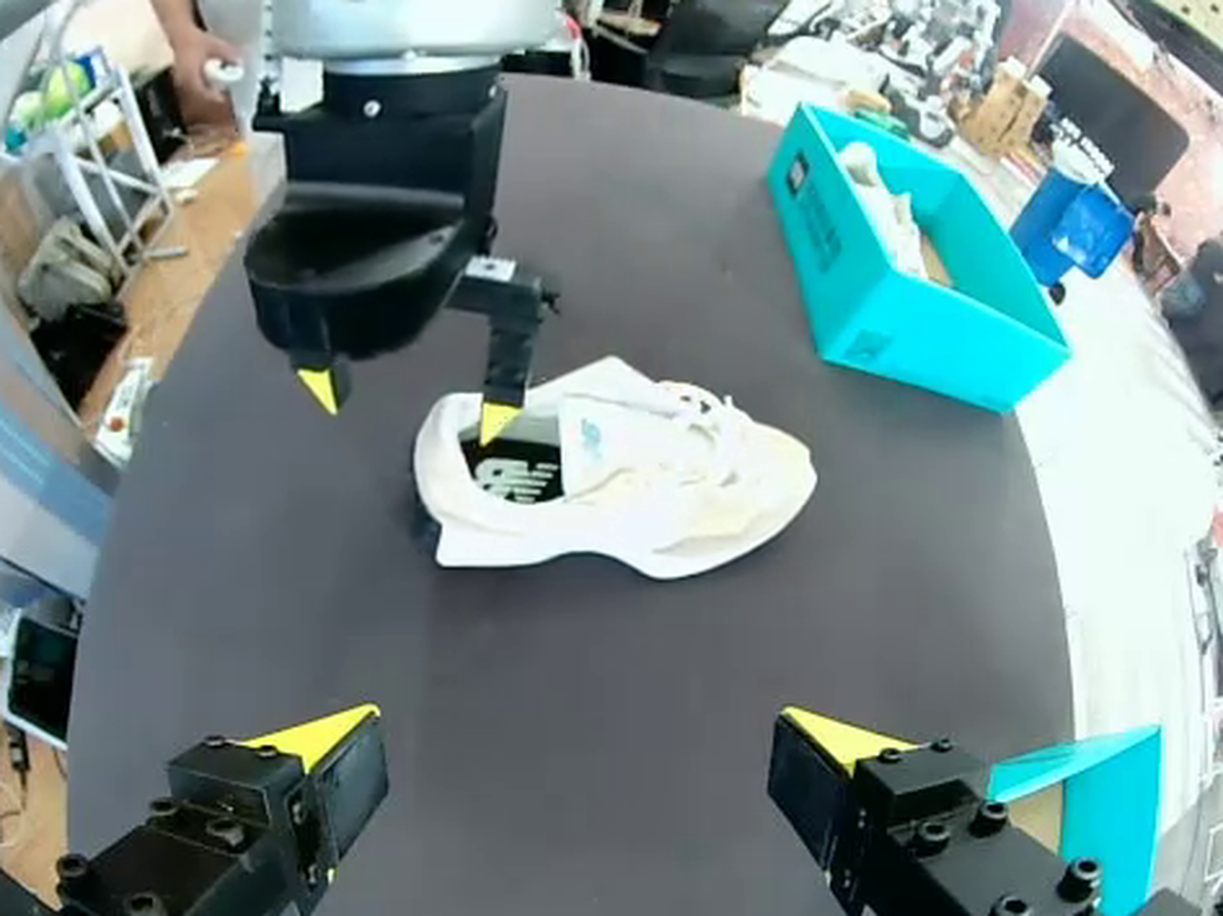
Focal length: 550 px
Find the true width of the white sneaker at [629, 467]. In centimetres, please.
12.2 cm
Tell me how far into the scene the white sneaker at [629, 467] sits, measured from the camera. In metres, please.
0.314 m
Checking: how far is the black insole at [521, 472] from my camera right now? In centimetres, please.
36.1 cm
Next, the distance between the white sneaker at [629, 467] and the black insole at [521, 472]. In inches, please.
3.3 in
